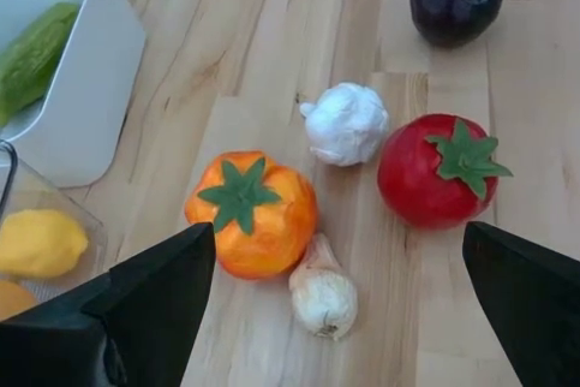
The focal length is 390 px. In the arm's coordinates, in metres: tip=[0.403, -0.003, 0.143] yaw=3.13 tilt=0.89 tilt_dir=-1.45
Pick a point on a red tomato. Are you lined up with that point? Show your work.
Red tomato: at (438, 171)
Where the gripper would land if lowered straight down: (361, 327)
Error right in the image ≈ 0.047 m
Error up in the image ≈ 0.065 m
Image right, in the arm's axes = (cos(yaw), sin(yaw)) = (cos(3.13), sin(3.13)) = (-1.000, 0.012)
Image up, in the arm's axes = (-sin(yaw), cos(yaw)) = (-0.012, -1.000)
Move = error right · image right + error up · image up = 0.047 · (-1.000, 0.012) + 0.065 · (-0.012, -1.000) = (-0.048, -0.064) m
New position = tip + move = (0.403, -0.003) + (-0.048, -0.064) = (0.355, -0.067) m
Length of the move = √((-0.048)² + (-0.064)²) = 0.080 m
Lined up (within 0.02 m)? 0.080 ≥ 0.02, so no
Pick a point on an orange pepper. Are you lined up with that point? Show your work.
Orange pepper: at (252, 214)
Where the gripper would land if lowered straight down: (361, 327)
Error right in the image ≈ -0.054 m
Error up in the image ≈ 0.050 m
Image right, in the arm's axes = (cos(yaw), sin(yaw)) = (cos(3.13), sin(3.13)) = (-1.000, 0.012)
Image up, in the arm's axes = (-sin(yaw), cos(yaw)) = (-0.012, -1.000)
Move = error right · image right + error up · image up = -0.054 · (-1.000, 0.012) + 0.050 · (-0.012, -1.000) = (0.053, -0.051) m
New position = tip + move = (0.403, -0.003) + (0.053, -0.051) = (0.456, -0.054) m
Length of the move = √(0.053² + (-0.051)²) = 0.074 m
Lined up (within 0.02 m)? 0.074 ≥ 0.02, so no
